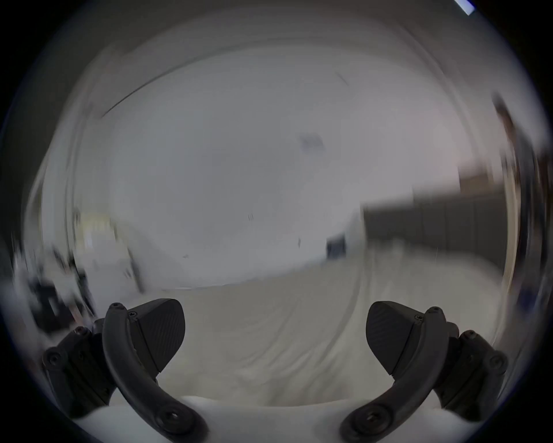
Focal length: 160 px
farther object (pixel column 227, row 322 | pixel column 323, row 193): Pixel column 323, row 193
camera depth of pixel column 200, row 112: 1.28 meters
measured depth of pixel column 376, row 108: 1.41 meters
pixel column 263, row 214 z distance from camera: 1.32 meters
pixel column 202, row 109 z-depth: 1.28 meters
